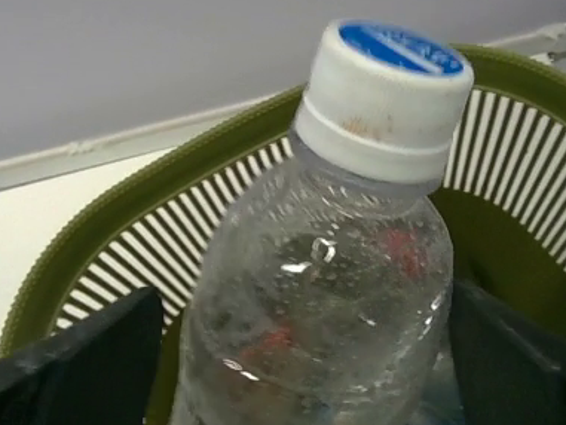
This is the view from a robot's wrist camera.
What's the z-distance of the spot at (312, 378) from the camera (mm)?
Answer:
136
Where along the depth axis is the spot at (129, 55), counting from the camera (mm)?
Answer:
553
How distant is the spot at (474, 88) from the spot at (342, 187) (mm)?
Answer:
144
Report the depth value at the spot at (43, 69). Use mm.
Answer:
549
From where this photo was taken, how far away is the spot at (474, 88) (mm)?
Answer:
248
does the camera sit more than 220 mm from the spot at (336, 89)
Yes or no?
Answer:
no
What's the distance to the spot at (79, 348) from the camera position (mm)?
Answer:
103
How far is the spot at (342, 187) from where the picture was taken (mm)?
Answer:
132
